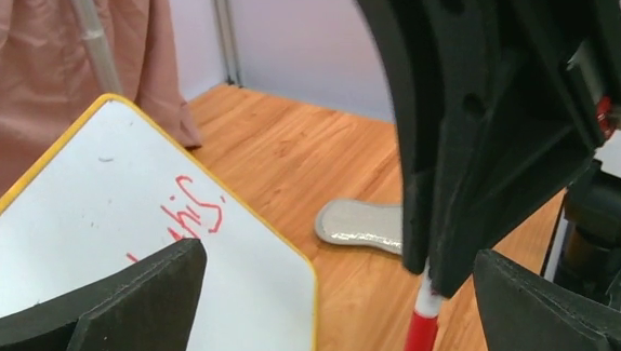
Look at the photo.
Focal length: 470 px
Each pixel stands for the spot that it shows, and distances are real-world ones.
Now find how far the spot at (150, 107) is from the spot at (317, 19). Round it. Tell me briefly. -> 0.38 meters
which one is more distant the spot at (150, 107) or the spot at (371, 336)
Tell me briefly. -> The spot at (150, 107).
Say the depth of the spot at (107, 256). Round it. Tell me briefly. -> Its depth is about 0.31 meters.
